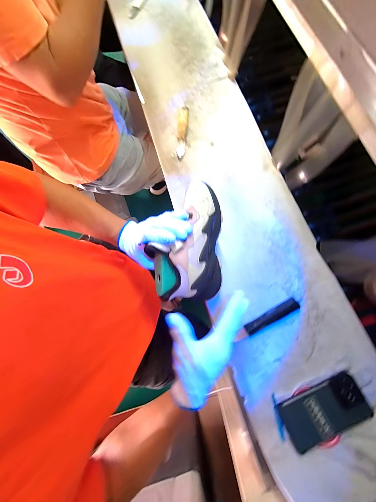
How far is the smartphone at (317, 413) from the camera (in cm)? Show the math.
Edges: (286, 432), (363, 394)
Physical span parallel to the image plane: about 16.5 cm
Apparent span = sqrt((363 - 286)^2 + (432 - 394)^2) = 86 px
Focal length: about 190 px
Depth = focal length * physical span / apparent span = 190 * 16.5 / 86 = 36.5 cm
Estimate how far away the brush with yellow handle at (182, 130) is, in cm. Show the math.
Edges: (183, 106), (180, 160)
Physical span parallel to the image plane: about 15.2 cm
Apparent span = sqrt((183 - 180)^2 + (160 - 106)^2) = 54 px
Depth = focal length * physical span / apparent span = 190 * 15.2 / 54 = 53.5 cm
